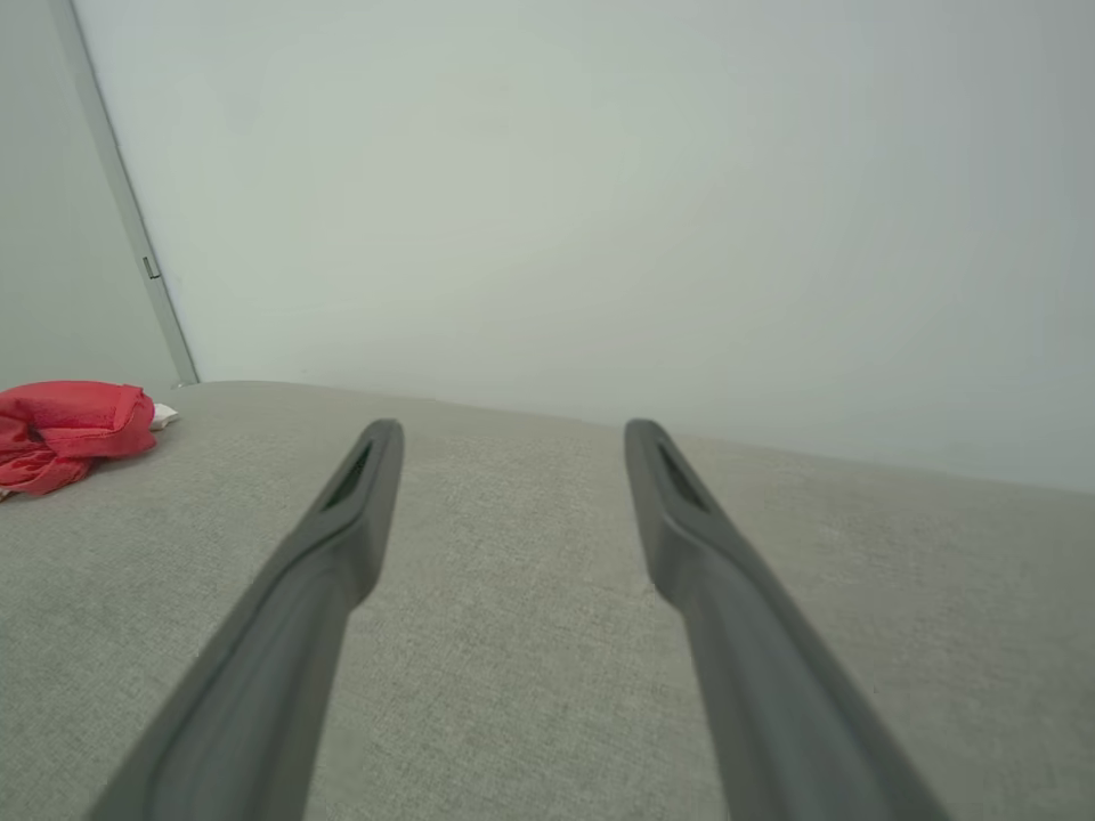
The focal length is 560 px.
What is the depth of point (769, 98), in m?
0.475
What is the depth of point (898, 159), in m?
0.452
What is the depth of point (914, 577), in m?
0.276
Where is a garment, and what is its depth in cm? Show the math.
Location: (24, 446)
Opposite edges: (15, 388), (48, 492)
Size in the image = √((48 - 15)² + (492 - 388)²) = 109 px
Actual size ≈ 8.5 cm
Distance = focal length · actual size / size in the image = 560 · 8.5 / 109 = 43.7 cm
